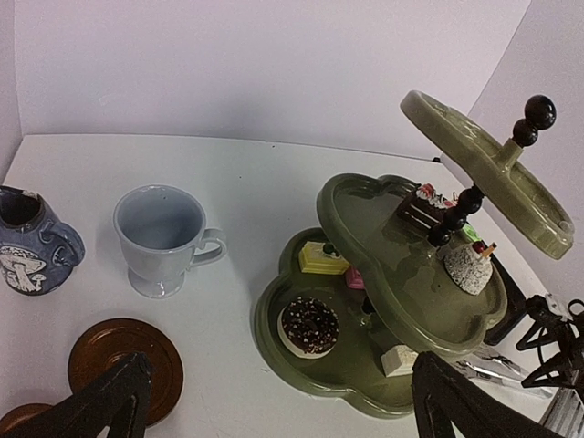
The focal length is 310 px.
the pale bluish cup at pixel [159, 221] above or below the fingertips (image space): above
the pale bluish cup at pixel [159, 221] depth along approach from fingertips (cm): 21.4
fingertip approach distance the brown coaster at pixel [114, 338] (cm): 11.3
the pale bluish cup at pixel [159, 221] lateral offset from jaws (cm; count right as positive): -13.1
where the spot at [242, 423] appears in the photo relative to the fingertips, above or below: below
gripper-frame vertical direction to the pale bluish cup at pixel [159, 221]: down
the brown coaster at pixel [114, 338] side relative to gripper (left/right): left
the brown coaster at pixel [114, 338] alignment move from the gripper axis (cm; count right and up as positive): (-16.0, -12.5)
